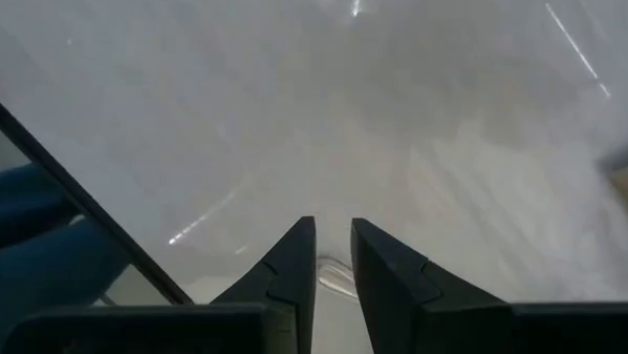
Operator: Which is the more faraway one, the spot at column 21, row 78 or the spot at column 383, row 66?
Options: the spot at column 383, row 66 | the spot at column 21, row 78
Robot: the spot at column 21, row 78
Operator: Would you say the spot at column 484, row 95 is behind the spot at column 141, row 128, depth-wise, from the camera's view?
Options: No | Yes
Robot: No
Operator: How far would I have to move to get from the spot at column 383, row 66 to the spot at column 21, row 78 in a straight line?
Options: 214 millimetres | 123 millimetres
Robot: 214 millimetres
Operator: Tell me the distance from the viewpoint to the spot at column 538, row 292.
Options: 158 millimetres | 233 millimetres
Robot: 158 millimetres
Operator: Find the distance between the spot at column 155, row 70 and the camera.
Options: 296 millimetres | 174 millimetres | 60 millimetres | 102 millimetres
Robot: 174 millimetres
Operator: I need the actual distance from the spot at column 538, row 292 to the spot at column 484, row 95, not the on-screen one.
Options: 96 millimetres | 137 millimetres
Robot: 96 millimetres
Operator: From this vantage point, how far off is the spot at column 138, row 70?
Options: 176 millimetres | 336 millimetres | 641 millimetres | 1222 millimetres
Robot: 176 millimetres
